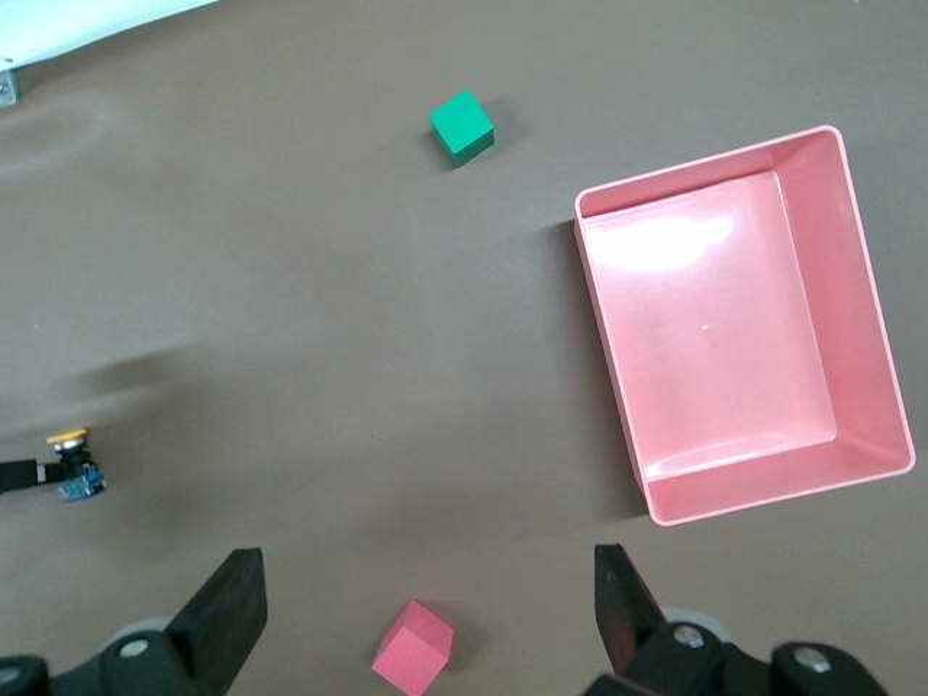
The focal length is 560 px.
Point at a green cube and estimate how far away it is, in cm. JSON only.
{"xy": [461, 123], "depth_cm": 57.0}
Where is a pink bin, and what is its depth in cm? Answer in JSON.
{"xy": [727, 264], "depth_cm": 60.3}
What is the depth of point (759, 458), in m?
0.608
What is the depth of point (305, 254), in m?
0.636
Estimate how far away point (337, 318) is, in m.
0.638
